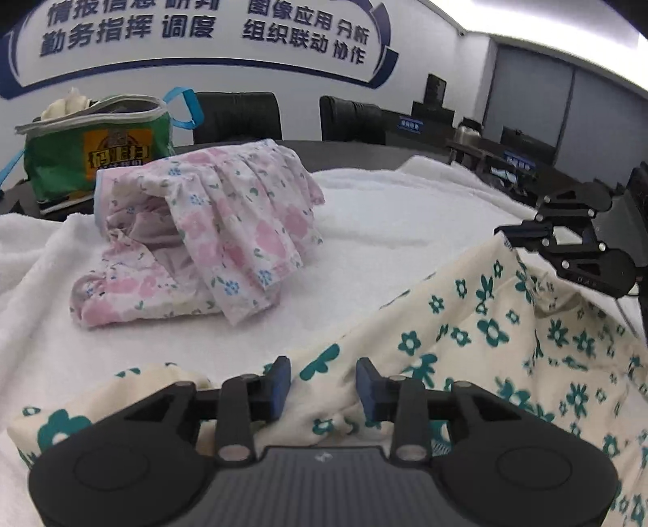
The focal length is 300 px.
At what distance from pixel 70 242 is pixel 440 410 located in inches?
12.55

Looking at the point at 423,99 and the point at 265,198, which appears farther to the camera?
the point at 423,99

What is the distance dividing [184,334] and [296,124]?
111.79 inches

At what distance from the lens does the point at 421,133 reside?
247.8 centimetres

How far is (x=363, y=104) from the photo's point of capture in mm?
1592

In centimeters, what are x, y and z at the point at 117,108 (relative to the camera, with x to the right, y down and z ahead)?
(-32.3, -28.8, 32.2)

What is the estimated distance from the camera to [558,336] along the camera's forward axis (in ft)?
0.746

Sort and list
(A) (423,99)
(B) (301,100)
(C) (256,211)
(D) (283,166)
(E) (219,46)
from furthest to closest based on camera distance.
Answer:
(A) (423,99), (B) (301,100), (E) (219,46), (D) (283,166), (C) (256,211)

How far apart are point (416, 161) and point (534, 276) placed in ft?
1.722

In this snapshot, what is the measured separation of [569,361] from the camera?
20.1cm

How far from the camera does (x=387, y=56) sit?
2547mm

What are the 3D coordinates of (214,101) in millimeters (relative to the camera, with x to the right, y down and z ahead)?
(-551, -969, 1232)

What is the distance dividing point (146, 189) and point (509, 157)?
263.1cm

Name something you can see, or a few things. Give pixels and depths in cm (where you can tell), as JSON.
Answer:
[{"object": "white towel", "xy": [405, 211], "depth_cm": 44.2}, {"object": "dark bench", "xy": [363, 148]}, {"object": "cream floral garment", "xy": [466, 324], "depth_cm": 18.9}]

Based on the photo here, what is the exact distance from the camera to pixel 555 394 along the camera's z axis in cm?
17.1

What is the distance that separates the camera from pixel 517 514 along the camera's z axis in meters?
0.034

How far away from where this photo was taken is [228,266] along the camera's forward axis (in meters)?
0.182
